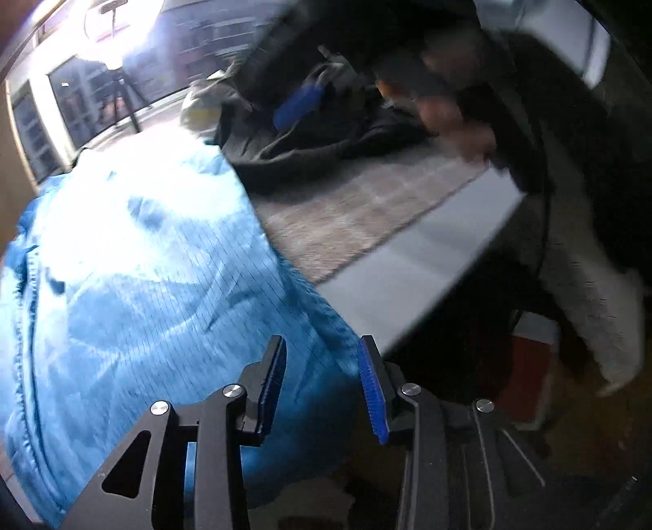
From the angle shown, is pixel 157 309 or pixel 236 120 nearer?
pixel 157 309

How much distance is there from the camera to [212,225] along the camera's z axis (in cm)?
18.4

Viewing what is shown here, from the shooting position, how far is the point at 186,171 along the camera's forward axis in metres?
0.23

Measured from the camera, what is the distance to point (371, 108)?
0.822 feet

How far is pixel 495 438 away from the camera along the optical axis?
4.7 cm

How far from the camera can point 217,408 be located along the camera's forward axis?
63 mm

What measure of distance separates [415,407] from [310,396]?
0.242 feet

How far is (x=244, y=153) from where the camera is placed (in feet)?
0.77

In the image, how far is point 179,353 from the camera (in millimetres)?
131

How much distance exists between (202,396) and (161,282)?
91 millimetres

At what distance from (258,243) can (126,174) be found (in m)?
0.26

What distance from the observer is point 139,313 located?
5.75 inches

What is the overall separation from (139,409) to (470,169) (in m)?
0.39

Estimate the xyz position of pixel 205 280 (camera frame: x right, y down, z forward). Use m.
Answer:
(-0.081, 0.004, 0.158)

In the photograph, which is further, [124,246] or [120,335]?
[124,246]

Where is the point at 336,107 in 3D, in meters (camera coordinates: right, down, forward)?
(0.014, -0.187, 0.236)

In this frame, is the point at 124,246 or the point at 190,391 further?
the point at 124,246

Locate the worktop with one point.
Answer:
(407, 281)
